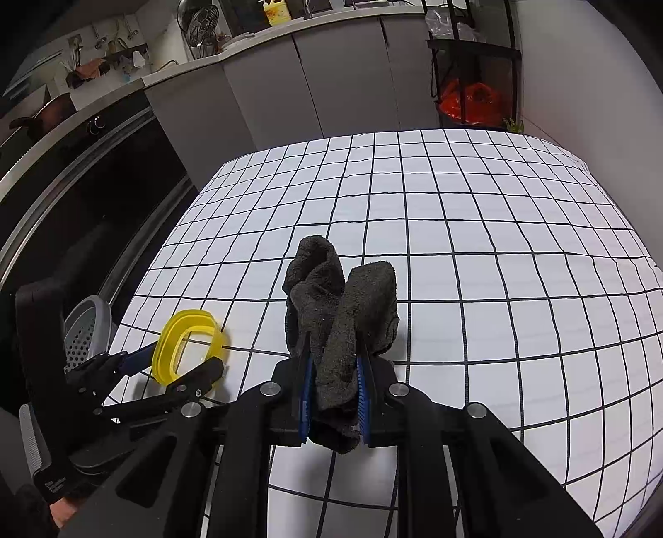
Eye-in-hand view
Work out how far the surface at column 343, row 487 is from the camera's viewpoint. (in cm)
11.3 centimeters
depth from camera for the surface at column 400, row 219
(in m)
0.239 meters
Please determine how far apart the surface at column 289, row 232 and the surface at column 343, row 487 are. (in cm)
23.8 centimeters
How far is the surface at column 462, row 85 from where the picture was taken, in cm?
49.9 centimeters
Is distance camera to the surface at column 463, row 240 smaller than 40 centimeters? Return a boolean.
True
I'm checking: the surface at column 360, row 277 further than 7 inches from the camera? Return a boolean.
False
